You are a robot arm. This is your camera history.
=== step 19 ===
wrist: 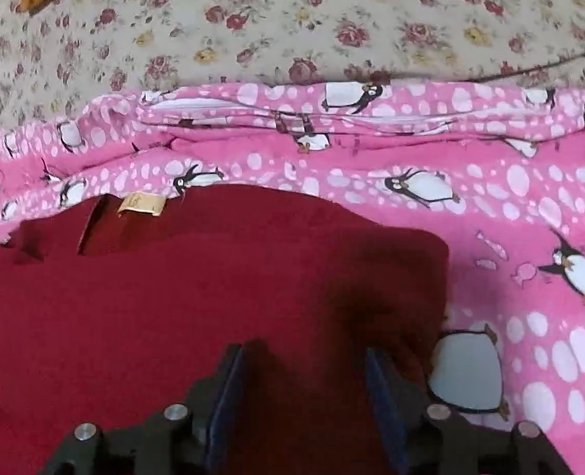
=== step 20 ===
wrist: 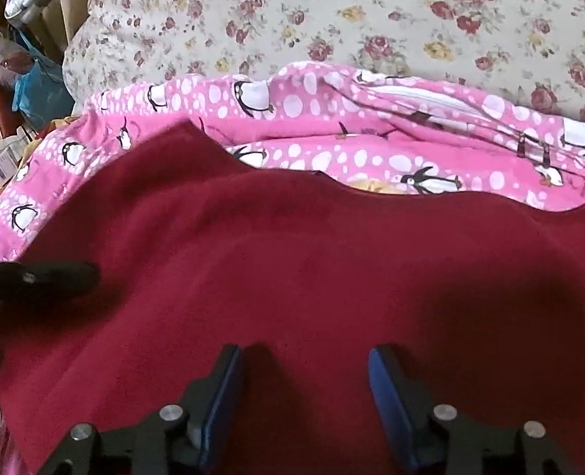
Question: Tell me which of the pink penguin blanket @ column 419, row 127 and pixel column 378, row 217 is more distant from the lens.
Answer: the pink penguin blanket @ column 419, row 127

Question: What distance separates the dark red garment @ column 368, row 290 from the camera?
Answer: ~13.3cm

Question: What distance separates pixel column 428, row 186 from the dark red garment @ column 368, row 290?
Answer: ~13.4cm

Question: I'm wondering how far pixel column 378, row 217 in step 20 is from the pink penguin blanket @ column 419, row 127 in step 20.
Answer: ~13.3cm

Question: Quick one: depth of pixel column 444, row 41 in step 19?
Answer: ~22.1cm

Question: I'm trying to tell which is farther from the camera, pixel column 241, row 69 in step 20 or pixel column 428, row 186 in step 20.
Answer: pixel column 241, row 69 in step 20

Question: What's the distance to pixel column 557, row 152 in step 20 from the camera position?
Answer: ~18.3cm

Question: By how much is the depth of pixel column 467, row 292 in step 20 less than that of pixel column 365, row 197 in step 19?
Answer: 9.2cm

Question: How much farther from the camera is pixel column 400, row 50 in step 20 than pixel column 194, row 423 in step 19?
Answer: 17.4cm

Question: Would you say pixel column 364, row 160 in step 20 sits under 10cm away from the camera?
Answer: no

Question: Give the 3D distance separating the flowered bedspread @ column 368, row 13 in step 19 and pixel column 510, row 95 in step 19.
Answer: ~14.7cm

